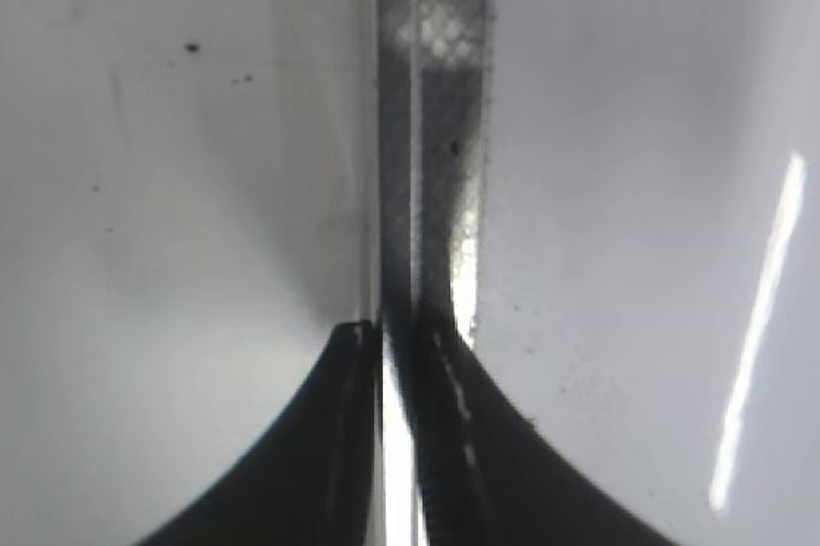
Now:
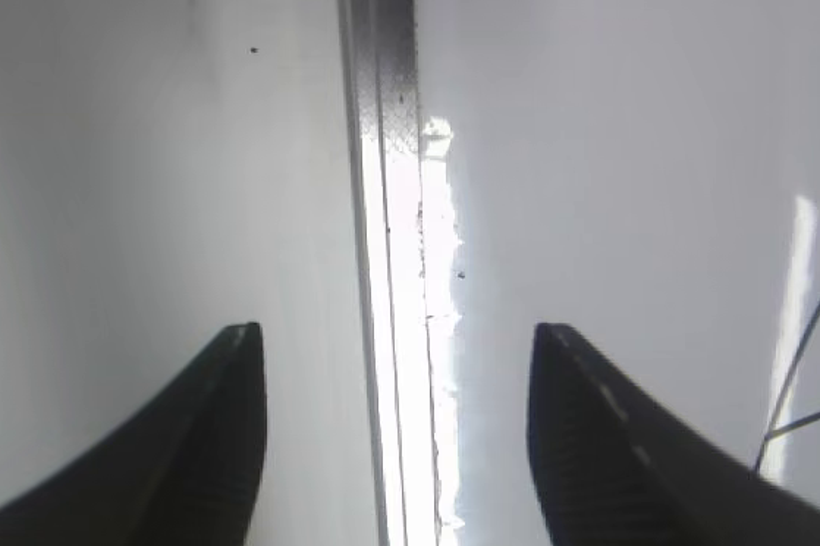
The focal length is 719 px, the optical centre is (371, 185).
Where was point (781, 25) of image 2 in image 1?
out of view
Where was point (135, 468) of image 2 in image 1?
on the gripper
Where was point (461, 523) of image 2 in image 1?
out of view
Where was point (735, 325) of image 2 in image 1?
out of view
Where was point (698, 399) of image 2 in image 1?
out of view
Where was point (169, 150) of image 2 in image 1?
[75, 204]
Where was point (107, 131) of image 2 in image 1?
out of view
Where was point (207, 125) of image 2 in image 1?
[141, 165]
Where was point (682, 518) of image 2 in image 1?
on the gripper
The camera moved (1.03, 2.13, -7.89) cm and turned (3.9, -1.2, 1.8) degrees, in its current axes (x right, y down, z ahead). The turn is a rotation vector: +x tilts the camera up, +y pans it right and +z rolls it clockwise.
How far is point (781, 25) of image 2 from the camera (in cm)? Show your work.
Same point in image 1: out of view, so can't triangulate
Depth by eye ≈ 19.5 cm
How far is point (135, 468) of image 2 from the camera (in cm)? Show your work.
Same point in image 1: it moves with the camera, so can't triangulate
Depth by eye ≈ 7.6 cm
